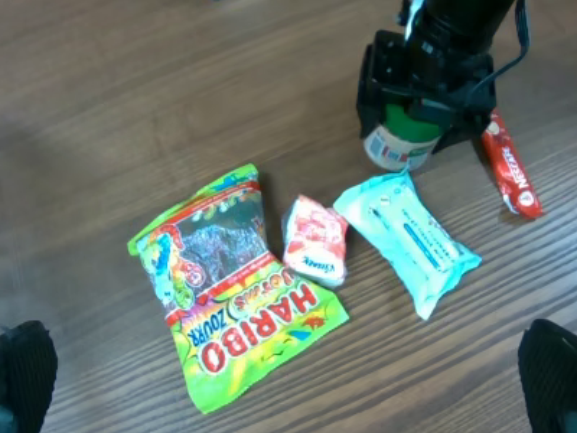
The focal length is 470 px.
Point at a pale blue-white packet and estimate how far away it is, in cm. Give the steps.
Pixel: (380, 205)
Opposite edges: (363, 183), (452, 290)
Apparent size = sqrt((452 - 363)**2 + (290 - 183)**2) = 139 px
Physical size ~ 11.8 cm
Depth = focal length * physical size / apparent size = 470 * 11.8 / 139 = 39.9 cm
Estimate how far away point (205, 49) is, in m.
0.542
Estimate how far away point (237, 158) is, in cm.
48.1
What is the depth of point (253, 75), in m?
0.525
